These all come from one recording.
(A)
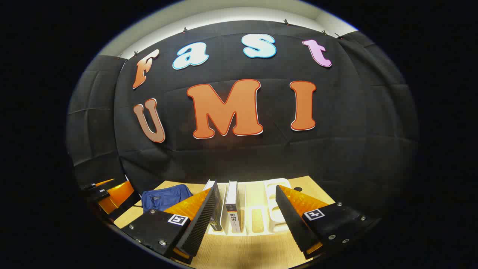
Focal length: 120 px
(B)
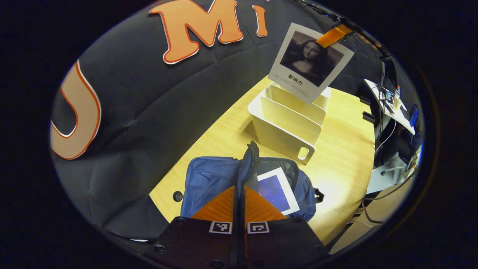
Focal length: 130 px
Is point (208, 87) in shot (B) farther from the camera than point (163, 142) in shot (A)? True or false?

False.

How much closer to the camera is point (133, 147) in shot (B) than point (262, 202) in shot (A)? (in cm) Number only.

19.4

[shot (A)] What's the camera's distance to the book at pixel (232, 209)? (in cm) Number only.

27.7

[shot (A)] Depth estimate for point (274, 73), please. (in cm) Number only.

49.5

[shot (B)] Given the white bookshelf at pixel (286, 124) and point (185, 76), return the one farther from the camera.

white bookshelf at pixel (286, 124)

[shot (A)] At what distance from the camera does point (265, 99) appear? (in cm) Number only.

53.1

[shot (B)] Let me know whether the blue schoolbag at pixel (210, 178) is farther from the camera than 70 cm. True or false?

False.

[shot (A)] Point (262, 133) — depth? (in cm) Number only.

58.9

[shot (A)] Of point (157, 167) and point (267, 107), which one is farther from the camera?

point (157, 167)

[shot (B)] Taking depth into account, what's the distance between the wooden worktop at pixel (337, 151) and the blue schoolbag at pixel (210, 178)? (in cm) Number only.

47.3

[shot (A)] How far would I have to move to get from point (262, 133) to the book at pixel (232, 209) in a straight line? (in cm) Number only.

41.8

